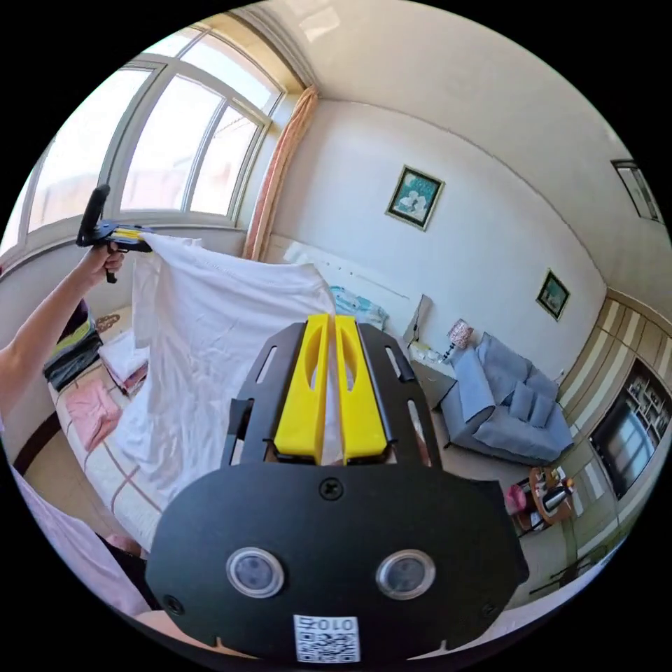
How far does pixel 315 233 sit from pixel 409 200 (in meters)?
1.07

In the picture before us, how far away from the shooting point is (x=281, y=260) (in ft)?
6.84

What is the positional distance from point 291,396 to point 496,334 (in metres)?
2.63

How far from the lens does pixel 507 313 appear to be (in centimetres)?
175.5

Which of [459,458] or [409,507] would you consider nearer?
[409,507]

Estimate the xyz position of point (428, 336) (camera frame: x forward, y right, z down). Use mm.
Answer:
(2083, 1052, -66)

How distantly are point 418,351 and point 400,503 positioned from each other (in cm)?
209.9

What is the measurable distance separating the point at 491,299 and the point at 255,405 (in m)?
2.51

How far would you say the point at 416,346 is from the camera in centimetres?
205.0

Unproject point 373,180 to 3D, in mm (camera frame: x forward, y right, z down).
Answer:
(1612, 389, -1678)

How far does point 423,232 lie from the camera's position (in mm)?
1727

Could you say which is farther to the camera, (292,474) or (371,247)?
(371,247)

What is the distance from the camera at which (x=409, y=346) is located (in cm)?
199.5

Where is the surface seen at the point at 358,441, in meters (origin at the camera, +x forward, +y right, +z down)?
(0.061, 0.008, 0.034)

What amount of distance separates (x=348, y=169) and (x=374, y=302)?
1.50 meters

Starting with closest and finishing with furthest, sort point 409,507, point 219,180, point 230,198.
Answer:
point 409,507
point 219,180
point 230,198

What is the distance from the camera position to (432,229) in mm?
1698

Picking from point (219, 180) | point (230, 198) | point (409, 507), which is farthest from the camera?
point (230, 198)

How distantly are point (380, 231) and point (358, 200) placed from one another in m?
0.41

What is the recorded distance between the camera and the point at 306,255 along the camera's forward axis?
80.84 inches

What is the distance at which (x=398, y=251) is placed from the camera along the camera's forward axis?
1.86 m

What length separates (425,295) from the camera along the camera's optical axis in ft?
6.39

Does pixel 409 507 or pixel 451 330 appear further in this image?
pixel 451 330
